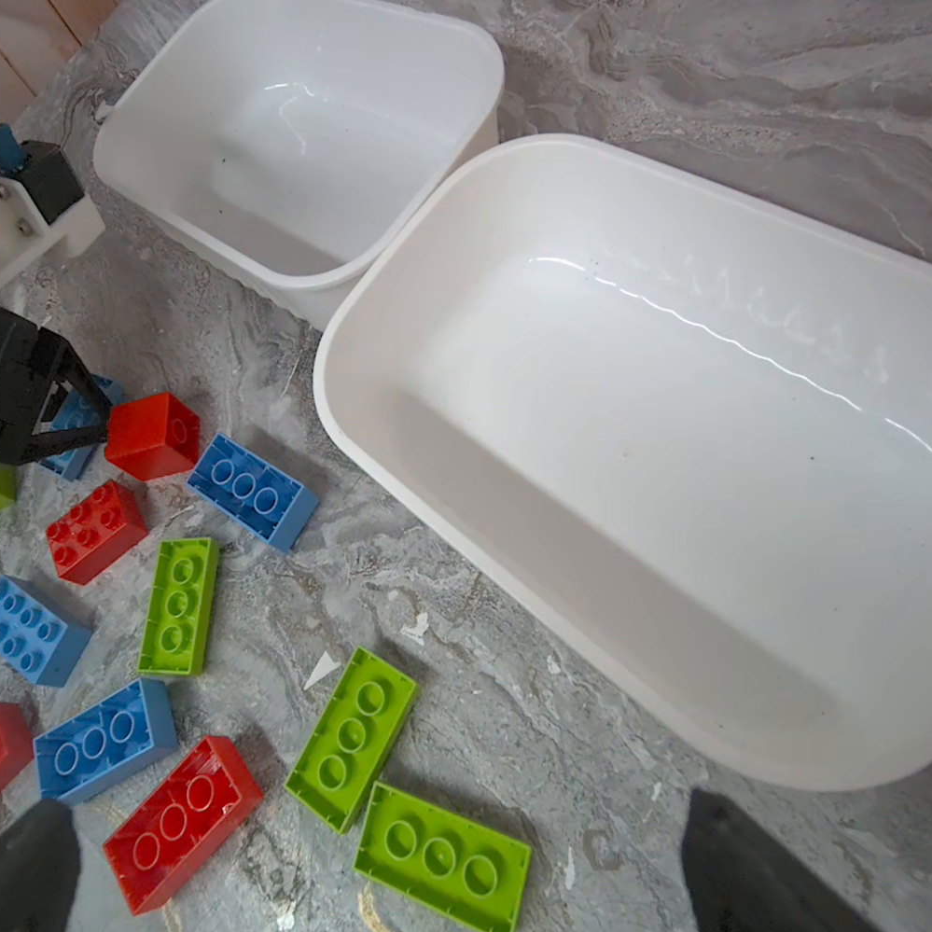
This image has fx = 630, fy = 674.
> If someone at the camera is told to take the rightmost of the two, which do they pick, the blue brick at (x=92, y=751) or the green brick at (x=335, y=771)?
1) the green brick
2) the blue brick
1)
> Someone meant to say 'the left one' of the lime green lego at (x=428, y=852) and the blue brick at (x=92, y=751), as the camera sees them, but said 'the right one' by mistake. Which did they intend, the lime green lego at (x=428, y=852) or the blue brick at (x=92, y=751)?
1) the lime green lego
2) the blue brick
2)
